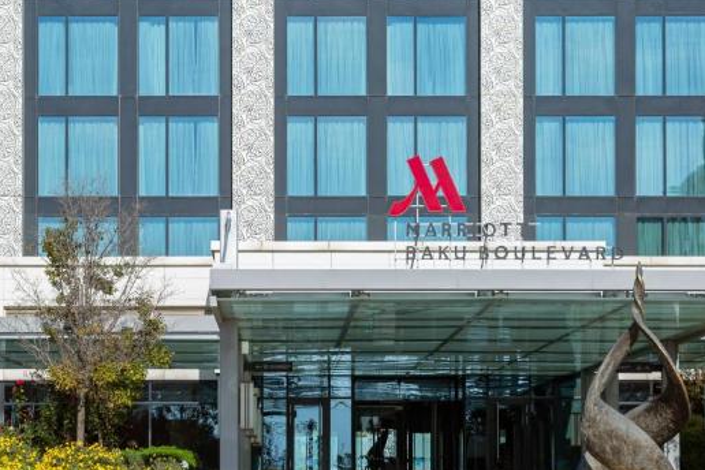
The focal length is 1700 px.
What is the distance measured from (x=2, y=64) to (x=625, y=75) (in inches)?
803

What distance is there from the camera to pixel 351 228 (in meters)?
55.6

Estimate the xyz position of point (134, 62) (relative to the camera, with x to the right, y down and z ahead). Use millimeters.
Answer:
(-7165, -5680, 55757)

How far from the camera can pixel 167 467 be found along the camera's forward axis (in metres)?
33.8

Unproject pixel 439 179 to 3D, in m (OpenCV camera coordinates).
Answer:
(2.29, -1.46, 45.03)

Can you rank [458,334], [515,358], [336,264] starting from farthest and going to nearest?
[336,264] → [515,358] → [458,334]

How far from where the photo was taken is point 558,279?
24307 millimetres

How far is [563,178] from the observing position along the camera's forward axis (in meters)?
55.8

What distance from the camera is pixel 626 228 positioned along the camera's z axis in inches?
2198

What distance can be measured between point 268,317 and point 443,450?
54.8 feet

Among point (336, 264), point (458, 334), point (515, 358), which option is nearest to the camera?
point (458, 334)

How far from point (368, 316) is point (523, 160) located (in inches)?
1124

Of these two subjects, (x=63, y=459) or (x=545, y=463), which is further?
(x=545, y=463)

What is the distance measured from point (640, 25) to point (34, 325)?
27656mm

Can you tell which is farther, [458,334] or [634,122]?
[634,122]

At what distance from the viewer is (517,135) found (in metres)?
55.7

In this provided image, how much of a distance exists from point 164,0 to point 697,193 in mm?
18603

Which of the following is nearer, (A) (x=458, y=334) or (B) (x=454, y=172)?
(A) (x=458, y=334)

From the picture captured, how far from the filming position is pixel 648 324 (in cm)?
2917

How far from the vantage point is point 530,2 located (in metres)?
56.0

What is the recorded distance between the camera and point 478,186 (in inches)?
2190

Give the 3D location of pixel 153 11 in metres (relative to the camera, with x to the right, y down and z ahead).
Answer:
(-6.56, -7.37, 55.89)

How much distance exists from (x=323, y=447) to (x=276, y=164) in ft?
51.7
